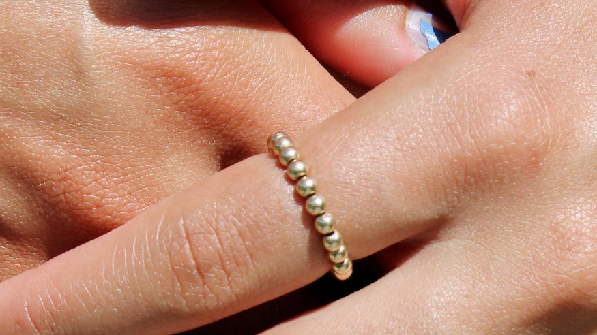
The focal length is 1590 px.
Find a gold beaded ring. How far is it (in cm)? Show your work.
Location: (313, 203)
Edge pixels: (278, 134), (348, 276)
Size in the image = √((348 - 278)² + (276 - 134)²) = 158 px
Real size ≈ 1.8 cm
Depth = focal length · real size / size in the image = 1590 · 1.8 / 158 = 18.1 cm
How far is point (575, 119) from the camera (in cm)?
18.1
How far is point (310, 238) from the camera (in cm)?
18.2
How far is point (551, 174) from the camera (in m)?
0.18
